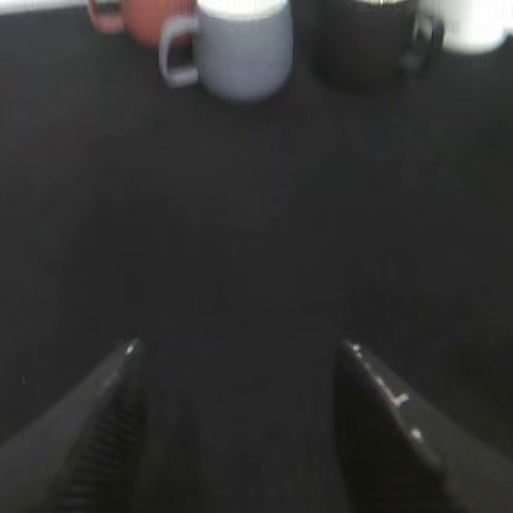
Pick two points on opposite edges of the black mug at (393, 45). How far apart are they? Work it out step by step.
Physical size: about 10.8 cm
Edges: (316, 45), (441, 45)
Size in pixels = 441 - 316 = 125 px
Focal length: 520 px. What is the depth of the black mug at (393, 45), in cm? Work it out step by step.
Depth = focal length * physical size / size in pixels = 520 * 10.8 / 125 = 44.9 cm
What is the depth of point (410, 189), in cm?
39.5
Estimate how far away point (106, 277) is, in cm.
35.1
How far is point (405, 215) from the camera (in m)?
0.379
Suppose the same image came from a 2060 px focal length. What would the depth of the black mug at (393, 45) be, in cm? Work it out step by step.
Depth = focal length * physical size / size in pixels = 2060 * 10.8 / 125 = 178.0 cm
